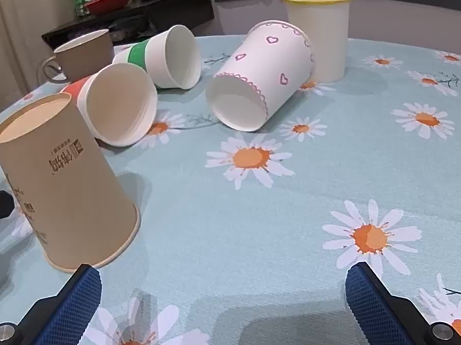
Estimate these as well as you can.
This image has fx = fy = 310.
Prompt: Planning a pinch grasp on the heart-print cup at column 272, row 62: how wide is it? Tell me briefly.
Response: Around 0.056 m across.

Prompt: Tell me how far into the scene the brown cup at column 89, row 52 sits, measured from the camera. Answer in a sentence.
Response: It's roughly 0.421 m from the lens.

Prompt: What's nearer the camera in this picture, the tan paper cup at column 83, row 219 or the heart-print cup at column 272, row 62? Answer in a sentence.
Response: The tan paper cup is closest.

